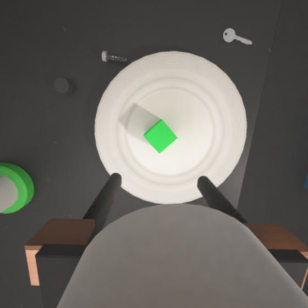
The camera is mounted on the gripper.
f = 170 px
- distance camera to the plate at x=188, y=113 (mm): 277
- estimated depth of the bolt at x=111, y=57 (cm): 25.2
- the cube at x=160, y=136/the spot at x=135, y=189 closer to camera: cube at x=160, y=136
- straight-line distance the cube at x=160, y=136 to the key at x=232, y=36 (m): 0.188
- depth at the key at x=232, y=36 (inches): 10.0
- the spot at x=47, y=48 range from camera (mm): 257
